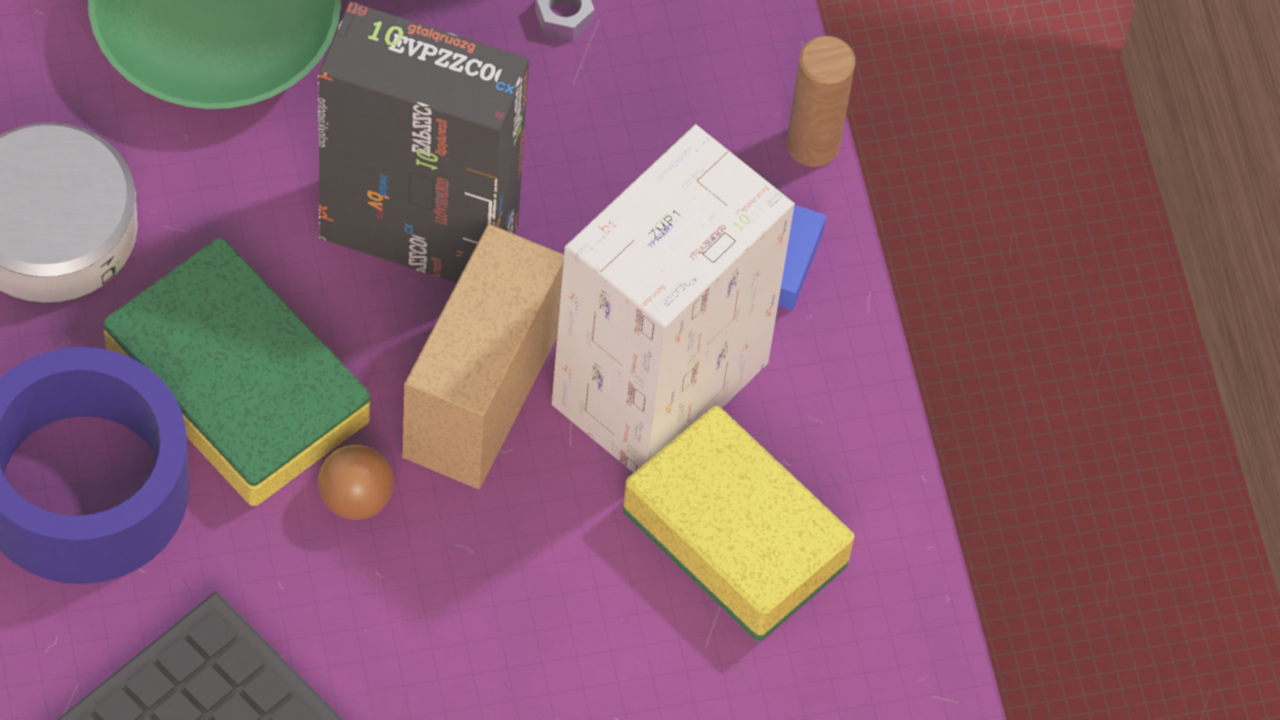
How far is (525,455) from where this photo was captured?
2.37m

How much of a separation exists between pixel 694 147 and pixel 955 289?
89.7 cm

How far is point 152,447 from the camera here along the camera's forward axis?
2361 millimetres

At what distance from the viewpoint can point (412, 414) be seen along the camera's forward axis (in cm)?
232.5

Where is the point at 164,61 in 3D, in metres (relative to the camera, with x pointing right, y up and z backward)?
(-0.235, 0.148, -2.460)

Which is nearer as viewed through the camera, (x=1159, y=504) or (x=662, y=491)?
(x=662, y=491)

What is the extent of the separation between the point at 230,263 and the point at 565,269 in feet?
0.66

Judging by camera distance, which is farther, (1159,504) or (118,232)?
(1159,504)

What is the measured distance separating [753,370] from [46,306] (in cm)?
34.2

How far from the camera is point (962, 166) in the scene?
3.20 m

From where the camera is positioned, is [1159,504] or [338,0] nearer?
[338,0]

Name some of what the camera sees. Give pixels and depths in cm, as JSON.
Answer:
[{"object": "cylinder", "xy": [820, 101], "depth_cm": 240.0}, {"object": "box", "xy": [670, 299], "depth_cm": 223.7}]

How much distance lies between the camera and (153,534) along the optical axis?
2.32 m

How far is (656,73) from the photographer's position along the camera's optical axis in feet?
8.13

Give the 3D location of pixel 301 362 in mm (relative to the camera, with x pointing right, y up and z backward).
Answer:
(-161, -1, -2359)

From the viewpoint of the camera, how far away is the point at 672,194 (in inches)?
89.09

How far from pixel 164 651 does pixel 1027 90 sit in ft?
3.55

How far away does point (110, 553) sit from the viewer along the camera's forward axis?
7.568 feet
